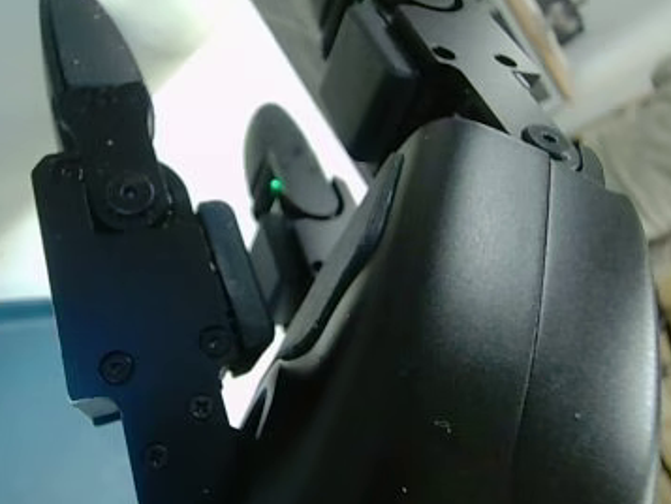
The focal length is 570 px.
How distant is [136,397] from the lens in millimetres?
67

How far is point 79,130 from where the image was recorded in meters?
0.079

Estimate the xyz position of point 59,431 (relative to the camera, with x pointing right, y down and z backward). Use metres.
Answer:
(-0.119, 0.078, -0.231)

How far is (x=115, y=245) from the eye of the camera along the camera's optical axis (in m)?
0.074

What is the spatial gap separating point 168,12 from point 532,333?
0.123 metres

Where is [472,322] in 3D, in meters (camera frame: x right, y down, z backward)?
(0.015, 0.008, -0.064)

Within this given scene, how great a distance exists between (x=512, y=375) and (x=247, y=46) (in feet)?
1.703

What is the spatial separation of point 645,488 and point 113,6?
13.7 cm

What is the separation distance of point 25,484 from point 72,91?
7.55 inches

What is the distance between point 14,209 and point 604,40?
13.147 feet

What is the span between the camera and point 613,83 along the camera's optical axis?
3.450m

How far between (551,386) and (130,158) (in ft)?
0.200

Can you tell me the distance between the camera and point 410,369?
60 millimetres

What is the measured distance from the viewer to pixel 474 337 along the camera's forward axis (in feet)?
0.207

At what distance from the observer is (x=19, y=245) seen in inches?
10.01

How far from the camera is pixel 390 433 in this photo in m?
0.057

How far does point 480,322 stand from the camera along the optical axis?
0.210 ft

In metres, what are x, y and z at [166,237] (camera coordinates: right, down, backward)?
(-0.023, -0.002, -0.076)
